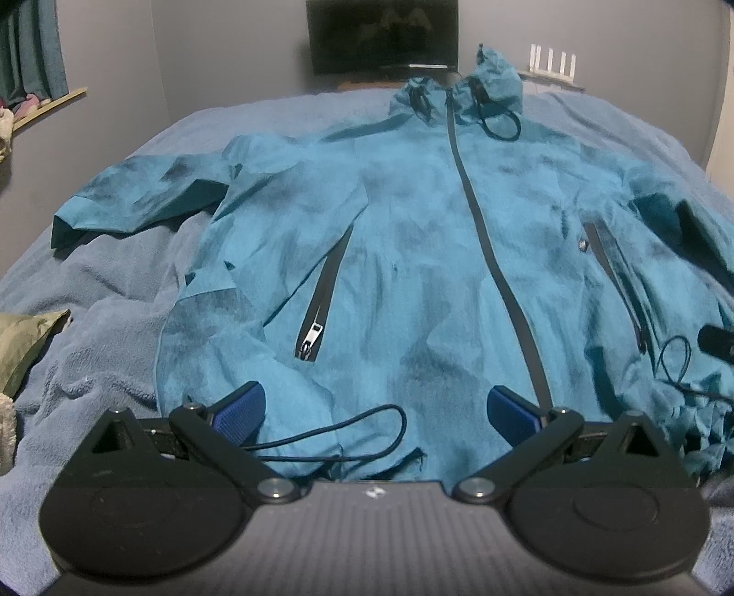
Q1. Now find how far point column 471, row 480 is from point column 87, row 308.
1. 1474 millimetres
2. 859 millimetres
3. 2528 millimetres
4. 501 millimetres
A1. 4

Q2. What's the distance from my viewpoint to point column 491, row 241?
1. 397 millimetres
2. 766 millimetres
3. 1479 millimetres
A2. 1

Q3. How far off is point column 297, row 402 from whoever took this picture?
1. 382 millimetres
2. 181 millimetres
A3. 2

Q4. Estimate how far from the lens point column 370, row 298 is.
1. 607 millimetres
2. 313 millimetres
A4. 2

